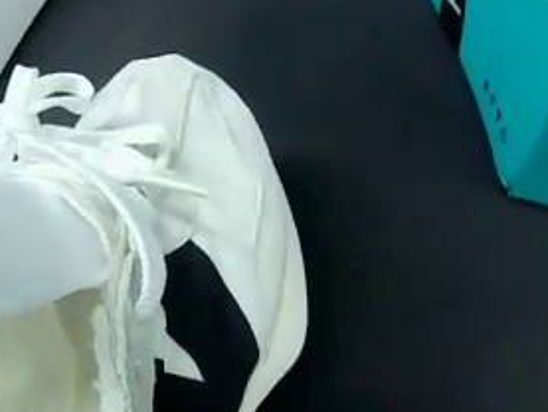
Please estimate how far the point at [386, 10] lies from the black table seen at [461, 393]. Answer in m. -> ~0.304 m
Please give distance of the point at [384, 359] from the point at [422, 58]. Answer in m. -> ~0.229 m
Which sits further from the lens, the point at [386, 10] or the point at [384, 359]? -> The point at [386, 10]
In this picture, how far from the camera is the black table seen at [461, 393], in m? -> ~0.177 m
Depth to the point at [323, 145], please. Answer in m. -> ~0.256 m
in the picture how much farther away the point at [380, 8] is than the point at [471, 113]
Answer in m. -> ~0.070 m
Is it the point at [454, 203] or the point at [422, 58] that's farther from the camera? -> The point at [422, 58]
